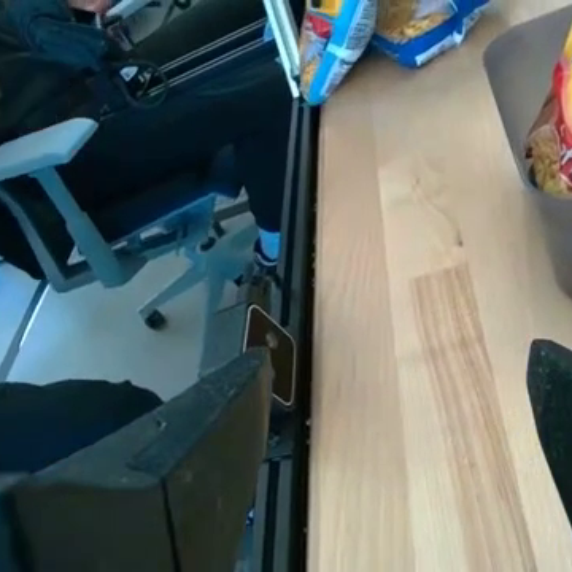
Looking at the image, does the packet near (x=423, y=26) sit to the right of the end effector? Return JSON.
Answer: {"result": true}
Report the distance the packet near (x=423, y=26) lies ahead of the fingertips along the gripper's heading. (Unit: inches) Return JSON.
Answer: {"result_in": 14}
